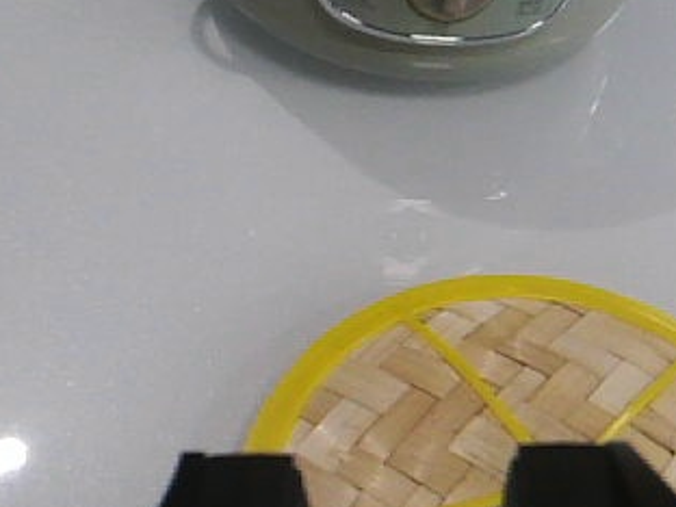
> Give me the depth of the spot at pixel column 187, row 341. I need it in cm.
approximately 43.0 centimeters
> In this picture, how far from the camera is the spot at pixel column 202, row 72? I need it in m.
approximately 0.538 meters
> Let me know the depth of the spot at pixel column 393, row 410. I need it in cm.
approximately 38.4 centimeters
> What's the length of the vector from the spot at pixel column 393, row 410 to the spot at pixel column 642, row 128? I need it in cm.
approximately 23.6 centimeters
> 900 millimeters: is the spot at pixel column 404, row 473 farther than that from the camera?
nope
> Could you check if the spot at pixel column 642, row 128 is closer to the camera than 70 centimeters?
yep
